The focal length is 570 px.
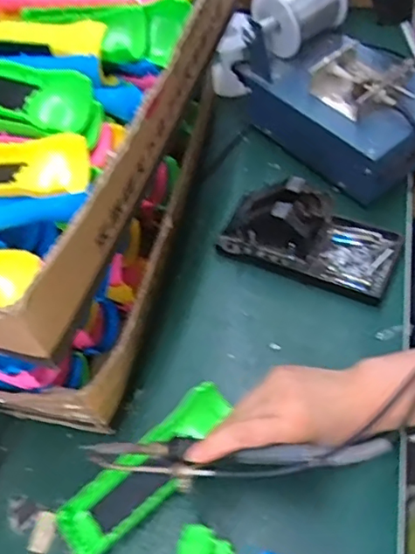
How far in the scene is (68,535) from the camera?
41.5 cm

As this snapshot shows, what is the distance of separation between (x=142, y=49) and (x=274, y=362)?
11.27 inches

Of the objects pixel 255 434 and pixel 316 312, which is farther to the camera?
pixel 316 312

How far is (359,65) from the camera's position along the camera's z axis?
0.555 meters

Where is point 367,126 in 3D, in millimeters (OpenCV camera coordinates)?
(144, -136, 525)

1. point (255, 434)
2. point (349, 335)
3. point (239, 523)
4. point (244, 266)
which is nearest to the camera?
point (255, 434)

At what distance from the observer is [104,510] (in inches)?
17.00

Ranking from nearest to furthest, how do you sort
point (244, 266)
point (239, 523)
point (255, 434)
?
point (255, 434)
point (239, 523)
point (244, 266)

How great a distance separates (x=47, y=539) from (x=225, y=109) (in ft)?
1.614

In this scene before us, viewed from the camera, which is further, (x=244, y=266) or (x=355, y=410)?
(x=244, y=266)

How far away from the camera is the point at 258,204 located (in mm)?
527

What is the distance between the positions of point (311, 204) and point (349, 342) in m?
0.124

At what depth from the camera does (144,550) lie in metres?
0.422

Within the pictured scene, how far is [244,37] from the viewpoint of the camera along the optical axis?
1.886 ft

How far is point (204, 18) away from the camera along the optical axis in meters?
0.460

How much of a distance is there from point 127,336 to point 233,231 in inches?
6.27

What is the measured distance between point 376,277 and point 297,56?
0.237m

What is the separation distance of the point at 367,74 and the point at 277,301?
0.227 meters

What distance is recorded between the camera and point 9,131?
0.421 meters

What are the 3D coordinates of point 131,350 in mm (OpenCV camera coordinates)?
(-58, 57, 433)

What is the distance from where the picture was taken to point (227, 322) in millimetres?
519

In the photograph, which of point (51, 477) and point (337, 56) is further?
point (337, 56)

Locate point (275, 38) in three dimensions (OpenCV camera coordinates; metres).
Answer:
(0.068, -0.240, 0.579)
